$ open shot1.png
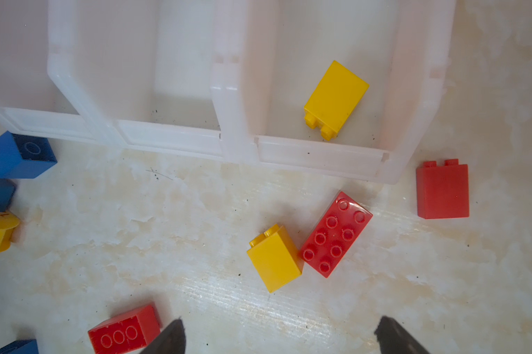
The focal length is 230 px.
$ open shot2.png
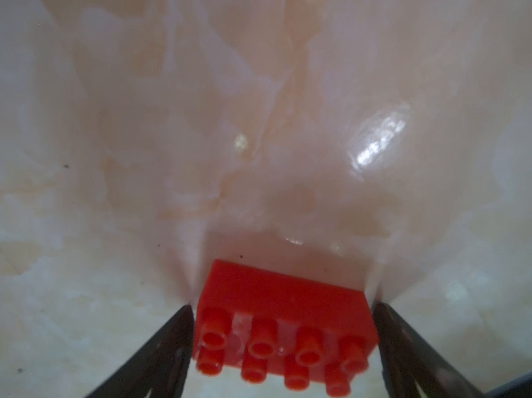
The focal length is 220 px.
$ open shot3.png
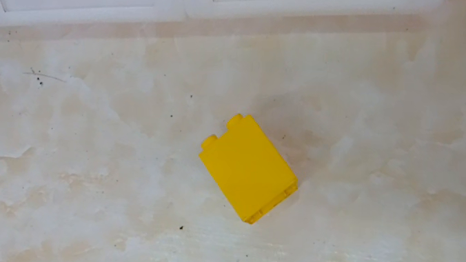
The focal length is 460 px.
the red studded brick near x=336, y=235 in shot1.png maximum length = 6.4 cm.
